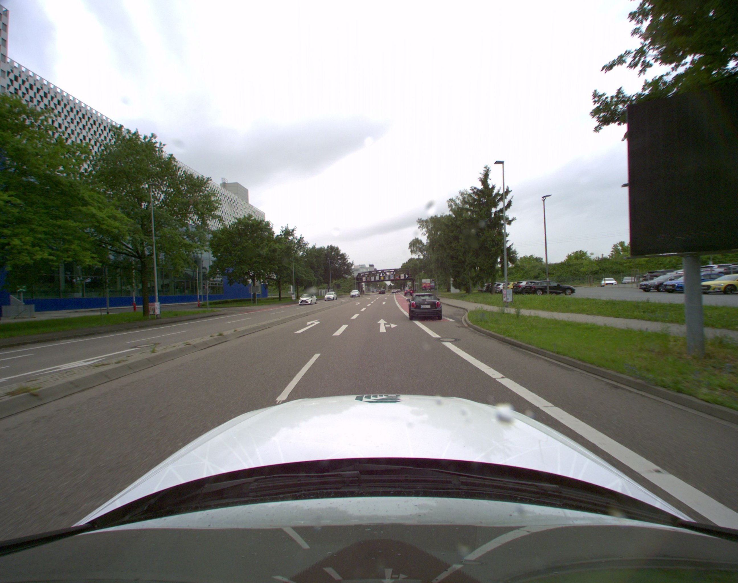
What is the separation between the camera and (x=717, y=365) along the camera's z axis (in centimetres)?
449

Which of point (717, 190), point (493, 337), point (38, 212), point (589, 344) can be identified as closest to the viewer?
point (717, 190)

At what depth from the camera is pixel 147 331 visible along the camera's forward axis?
1417cm

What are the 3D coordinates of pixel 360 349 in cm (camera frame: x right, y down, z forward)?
(-34, 153, 715)

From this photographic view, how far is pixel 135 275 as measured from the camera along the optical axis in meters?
24.7

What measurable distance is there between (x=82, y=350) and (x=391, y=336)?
32.4ft

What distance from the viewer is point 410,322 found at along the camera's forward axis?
521 inches

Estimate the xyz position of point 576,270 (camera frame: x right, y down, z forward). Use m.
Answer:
(44.78, -4.35, 61.11)

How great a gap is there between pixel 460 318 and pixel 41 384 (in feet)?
46.4

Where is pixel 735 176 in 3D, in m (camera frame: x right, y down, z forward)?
(5.95, -1.84, 4.55)

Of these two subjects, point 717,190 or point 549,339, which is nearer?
point 717,190

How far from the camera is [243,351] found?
707 centimetres

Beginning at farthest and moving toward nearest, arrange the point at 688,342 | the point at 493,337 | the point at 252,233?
the point at 252,233, the point at 493,337, the point at 688,342

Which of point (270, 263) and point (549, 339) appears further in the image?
point (270, 263)

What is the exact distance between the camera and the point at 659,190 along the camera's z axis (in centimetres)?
487

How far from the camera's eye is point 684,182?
4.77m

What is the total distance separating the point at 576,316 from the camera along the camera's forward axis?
12040mm

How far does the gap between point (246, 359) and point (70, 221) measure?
17296mm

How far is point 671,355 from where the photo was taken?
5171 mm

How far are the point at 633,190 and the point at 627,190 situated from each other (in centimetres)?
14

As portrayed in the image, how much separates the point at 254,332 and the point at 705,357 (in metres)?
11.9

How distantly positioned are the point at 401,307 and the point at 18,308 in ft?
115

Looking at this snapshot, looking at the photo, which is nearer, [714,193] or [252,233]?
[714,193]
